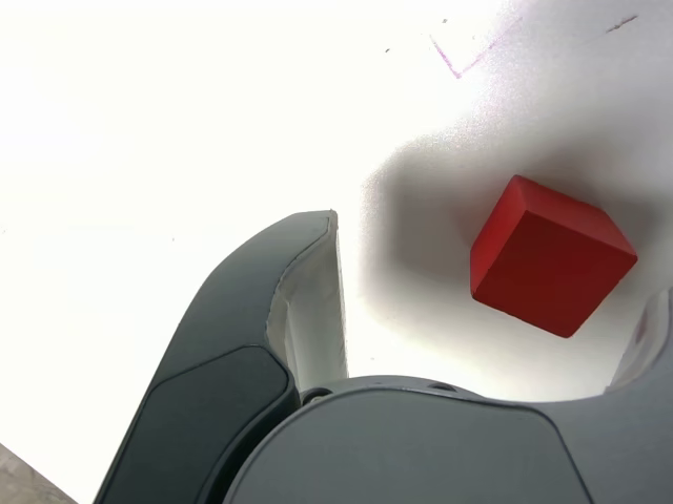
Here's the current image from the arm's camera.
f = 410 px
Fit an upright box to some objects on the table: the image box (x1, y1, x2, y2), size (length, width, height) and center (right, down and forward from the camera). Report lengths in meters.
red cube: [470, 175, 637, 338], [0.042, 0.040, 0.040], [0.079, -0.002, 0.160] m

